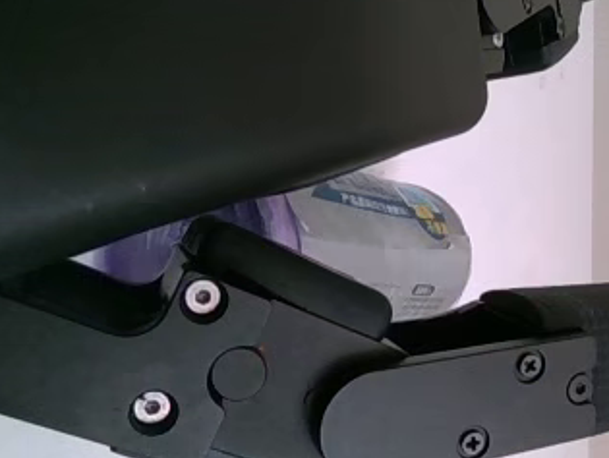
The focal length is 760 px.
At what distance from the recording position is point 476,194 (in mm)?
357

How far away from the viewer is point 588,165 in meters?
0.498

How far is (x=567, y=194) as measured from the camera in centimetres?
46.5

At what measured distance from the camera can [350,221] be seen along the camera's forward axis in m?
0.182

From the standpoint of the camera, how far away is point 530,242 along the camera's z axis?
0.421 m

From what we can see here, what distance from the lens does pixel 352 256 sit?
18.0 cm

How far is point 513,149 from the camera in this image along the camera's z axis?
0.390 metres
